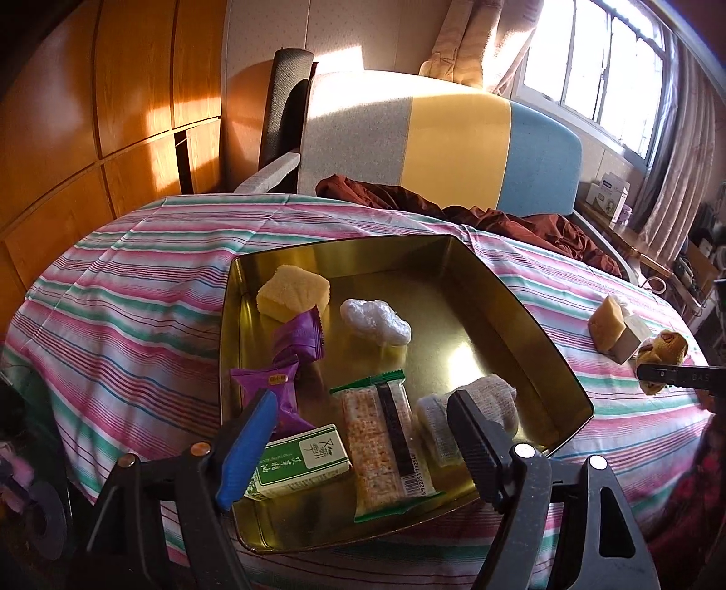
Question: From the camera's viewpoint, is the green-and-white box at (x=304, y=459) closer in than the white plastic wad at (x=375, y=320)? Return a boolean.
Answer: true

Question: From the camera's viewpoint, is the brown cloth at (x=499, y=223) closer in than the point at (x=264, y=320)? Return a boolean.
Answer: false

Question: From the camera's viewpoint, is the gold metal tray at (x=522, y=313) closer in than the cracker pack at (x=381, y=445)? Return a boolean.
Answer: false

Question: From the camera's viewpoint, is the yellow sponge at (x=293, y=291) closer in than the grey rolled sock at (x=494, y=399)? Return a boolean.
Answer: false

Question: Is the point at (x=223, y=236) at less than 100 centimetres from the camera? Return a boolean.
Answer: true

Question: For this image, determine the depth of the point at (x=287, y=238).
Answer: 40.9 centimetres

